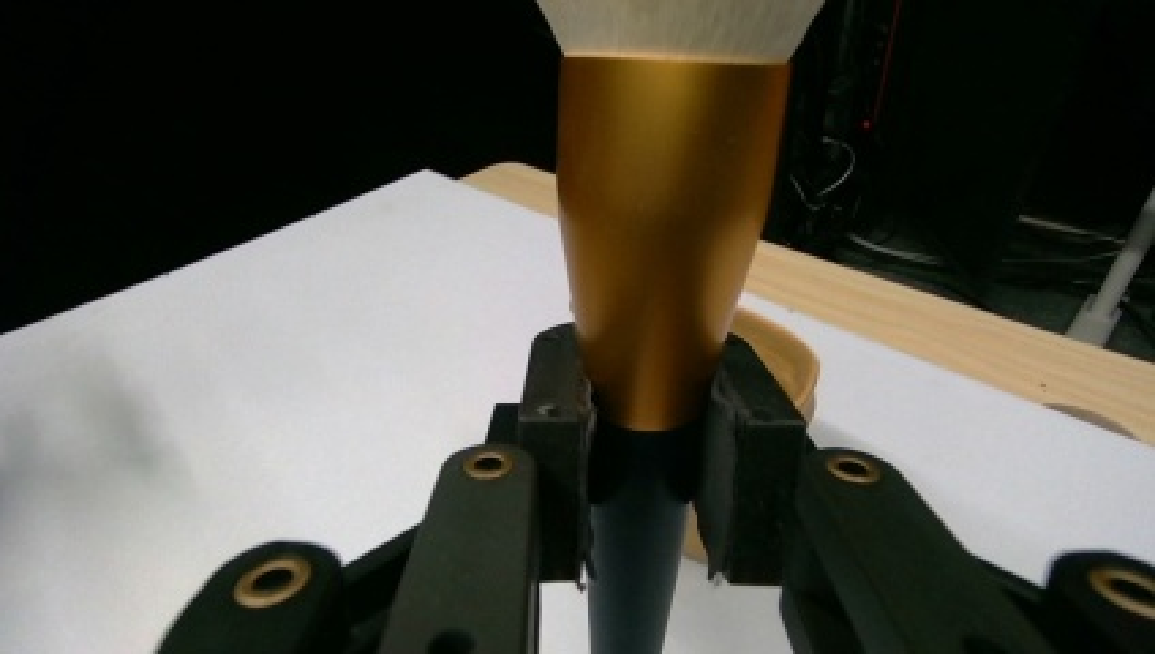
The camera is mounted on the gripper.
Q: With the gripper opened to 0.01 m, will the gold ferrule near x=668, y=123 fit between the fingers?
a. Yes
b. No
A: b
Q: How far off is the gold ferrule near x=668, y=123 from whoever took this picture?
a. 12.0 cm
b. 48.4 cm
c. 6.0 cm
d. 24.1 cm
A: c
